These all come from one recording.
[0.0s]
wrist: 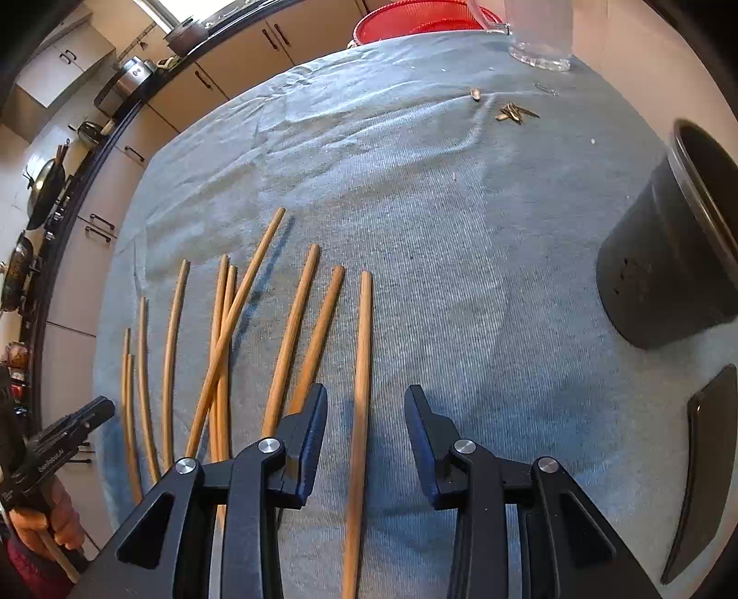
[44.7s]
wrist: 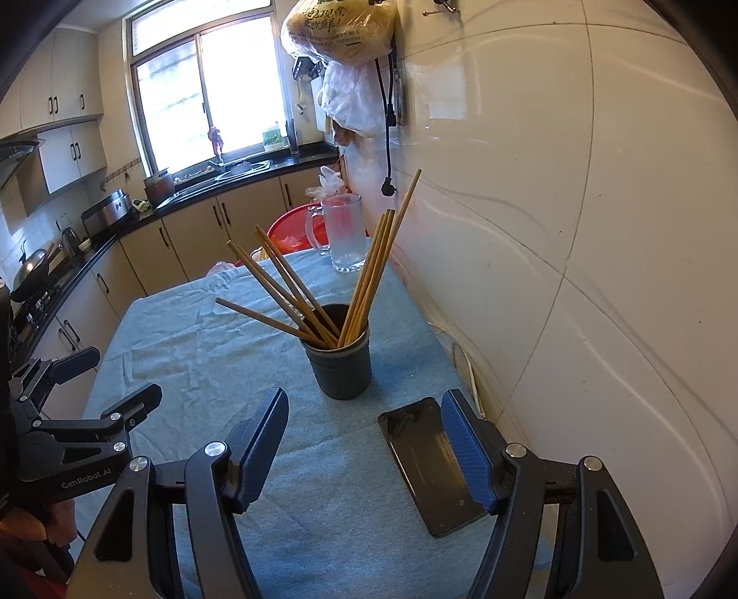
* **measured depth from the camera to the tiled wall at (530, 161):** 25.8 centimetres
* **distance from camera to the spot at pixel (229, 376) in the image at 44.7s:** 40.4 centimetres
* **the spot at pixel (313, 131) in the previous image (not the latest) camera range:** 21.2 centimetres
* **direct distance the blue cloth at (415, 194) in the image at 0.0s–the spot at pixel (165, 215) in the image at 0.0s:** 28.3 centimetres
